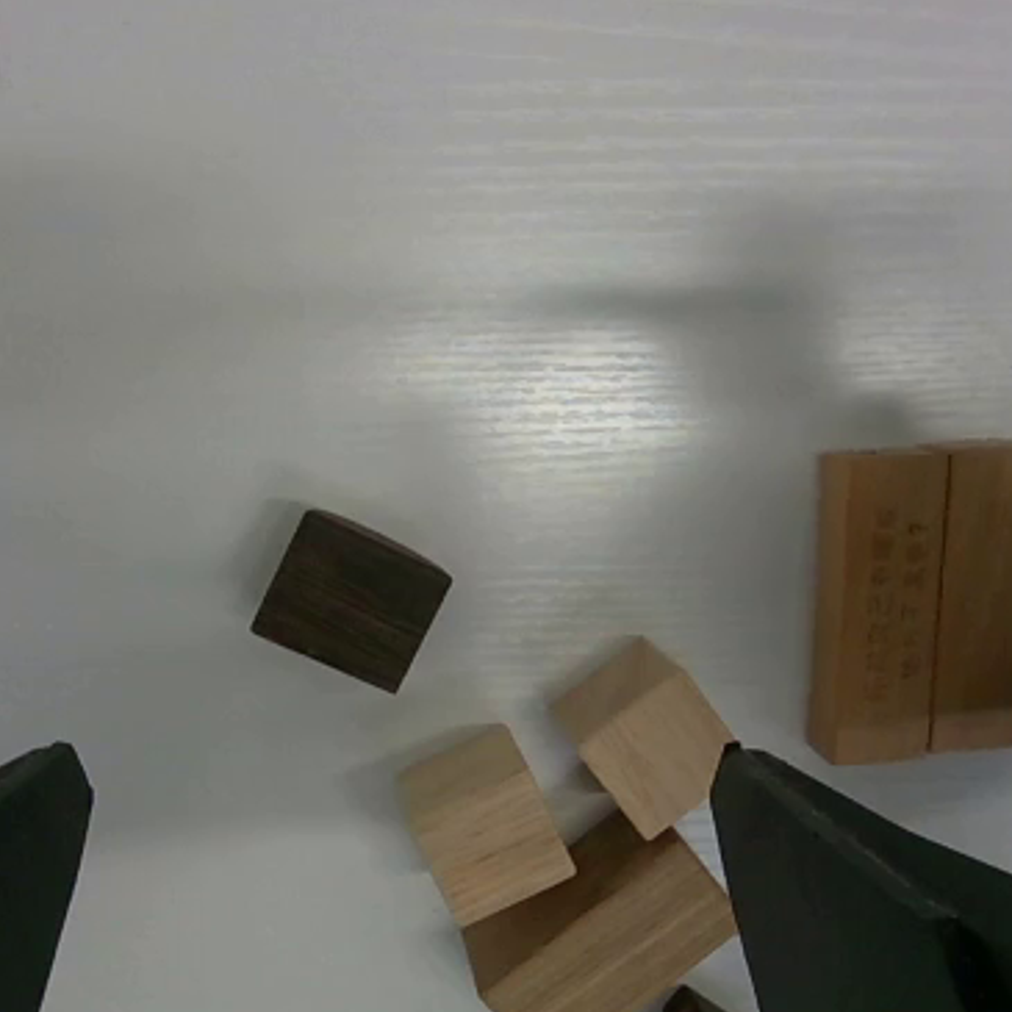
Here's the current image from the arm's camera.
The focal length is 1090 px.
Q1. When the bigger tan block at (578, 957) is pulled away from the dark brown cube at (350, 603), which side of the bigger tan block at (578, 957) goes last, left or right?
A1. Left

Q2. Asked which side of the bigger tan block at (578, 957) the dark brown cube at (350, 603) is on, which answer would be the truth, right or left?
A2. Left

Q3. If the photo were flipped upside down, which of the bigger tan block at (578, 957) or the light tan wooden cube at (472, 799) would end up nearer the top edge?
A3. The bigger tan block

